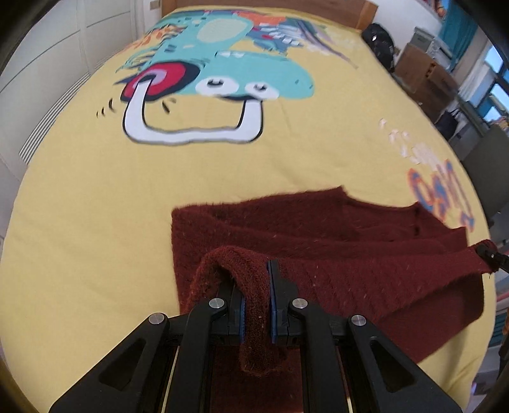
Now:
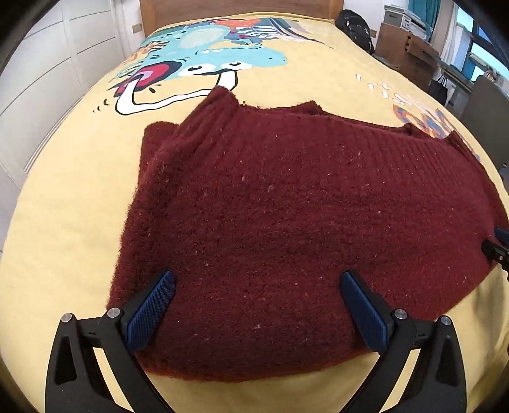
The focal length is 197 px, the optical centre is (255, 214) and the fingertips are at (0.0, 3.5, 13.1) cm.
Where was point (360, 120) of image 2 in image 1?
[377, 204]
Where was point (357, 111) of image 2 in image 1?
[376, 180]
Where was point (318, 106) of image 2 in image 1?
[344, 192]
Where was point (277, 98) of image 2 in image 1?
[304, 158]
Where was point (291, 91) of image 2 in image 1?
[319, 147]
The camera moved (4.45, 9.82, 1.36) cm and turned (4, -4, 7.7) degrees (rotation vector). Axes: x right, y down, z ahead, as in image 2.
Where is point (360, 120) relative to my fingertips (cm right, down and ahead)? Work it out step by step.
Match in image 1: (377, 204)
Lens distortion: too large to triangulate
Estimated depth ≈ 22.0 cm
Right of the camera ≈ 14.4 cm
Down from the camera ≈ -12.8 cm
From the fingertips = (right, down, depth) - fingertips = (14.4, -12.8, 22.0) - (0.0, 3.5, 13.1) = (14.4, -16.3, 8.9) cm
Would closing now pinch that exact spot? no
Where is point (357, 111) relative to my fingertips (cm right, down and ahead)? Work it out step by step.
Match in image 1: (376, 180)
Lens distortion: too large to triangulate
Estimated depth ≈ 23.8 cm
Right of the camera ≈ 15.3 cm
Down from the camera ≈ -15.6 cm
From the fingertips = (right, down, depth) - fingertips = (15.3, -15.6, 23.8) - (0.0, 3.5, 13.1) = (15.3, -19.1, 10.7) cm
Would closing now pinch that exact spot? no
